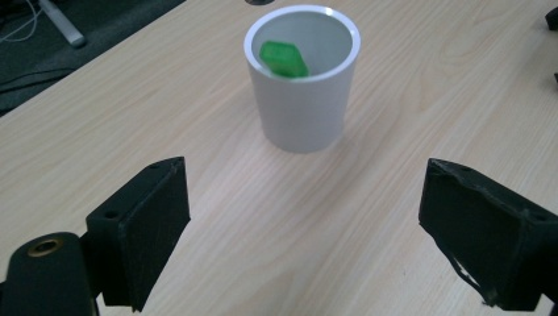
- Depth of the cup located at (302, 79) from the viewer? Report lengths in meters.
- 0.193 meters
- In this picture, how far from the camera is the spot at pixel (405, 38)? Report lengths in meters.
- 0.343 meters
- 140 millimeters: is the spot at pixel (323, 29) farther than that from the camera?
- Yes
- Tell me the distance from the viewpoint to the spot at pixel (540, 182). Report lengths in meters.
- 0.242 meters
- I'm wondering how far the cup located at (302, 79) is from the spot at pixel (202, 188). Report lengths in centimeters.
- 13.9 centimeters
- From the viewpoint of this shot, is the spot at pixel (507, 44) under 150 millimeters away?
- No
